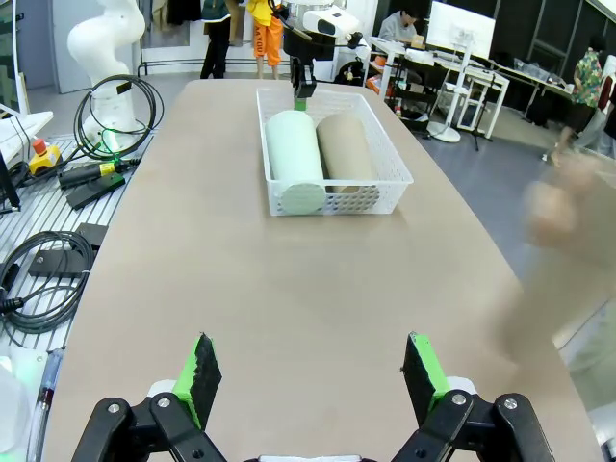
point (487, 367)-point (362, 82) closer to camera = point (487, 367)
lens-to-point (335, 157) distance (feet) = 1.7
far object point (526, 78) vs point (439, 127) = point (526, 78)
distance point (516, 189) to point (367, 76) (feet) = 6.1
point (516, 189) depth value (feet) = 8.2
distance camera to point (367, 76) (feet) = 10.8
